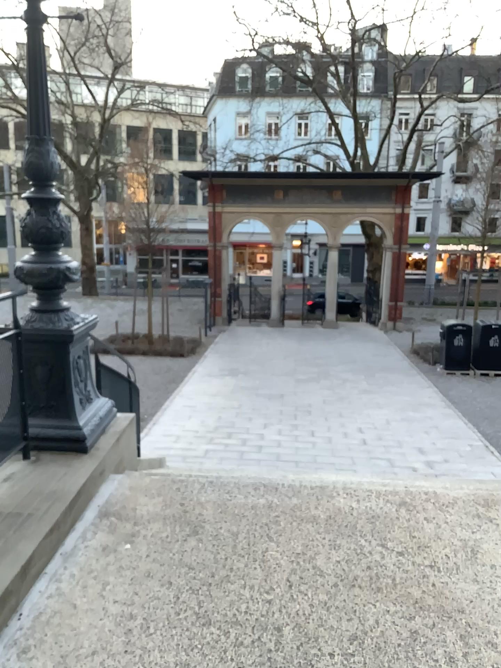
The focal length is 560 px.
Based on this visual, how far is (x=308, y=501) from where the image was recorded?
126 inches

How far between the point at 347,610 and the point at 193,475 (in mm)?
1409

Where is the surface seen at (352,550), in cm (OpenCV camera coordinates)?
(50, 109, 273)

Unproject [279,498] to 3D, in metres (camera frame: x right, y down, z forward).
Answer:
(0.17, 0.99, 3.22)

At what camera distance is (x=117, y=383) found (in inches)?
188

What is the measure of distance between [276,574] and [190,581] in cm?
39

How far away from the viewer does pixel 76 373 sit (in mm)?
3574

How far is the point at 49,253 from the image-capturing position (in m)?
3.41

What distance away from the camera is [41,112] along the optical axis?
10.9ft

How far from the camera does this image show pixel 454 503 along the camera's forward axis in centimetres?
320

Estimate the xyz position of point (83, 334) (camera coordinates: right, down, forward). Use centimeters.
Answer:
(-109, 5, 366)

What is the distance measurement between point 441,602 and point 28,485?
2.10 metres

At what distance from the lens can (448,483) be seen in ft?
11.4

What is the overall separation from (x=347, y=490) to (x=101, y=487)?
4.78ft

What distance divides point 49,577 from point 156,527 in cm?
59

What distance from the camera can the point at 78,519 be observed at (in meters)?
2.92

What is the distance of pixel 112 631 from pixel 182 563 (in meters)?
0.49

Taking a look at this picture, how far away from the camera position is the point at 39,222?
3377 millimetres
